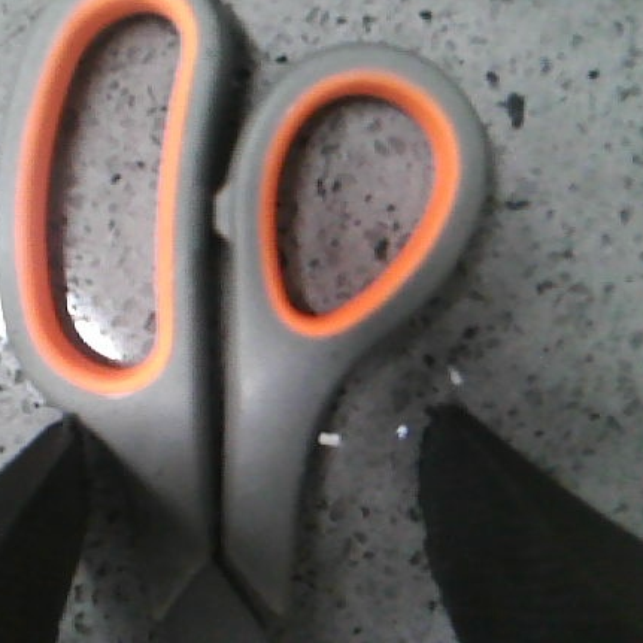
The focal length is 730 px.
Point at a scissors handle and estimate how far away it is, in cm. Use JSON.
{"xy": [145, 408], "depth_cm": 11.6}
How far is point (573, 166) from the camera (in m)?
0.129
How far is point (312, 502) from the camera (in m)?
0.128
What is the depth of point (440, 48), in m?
0.127
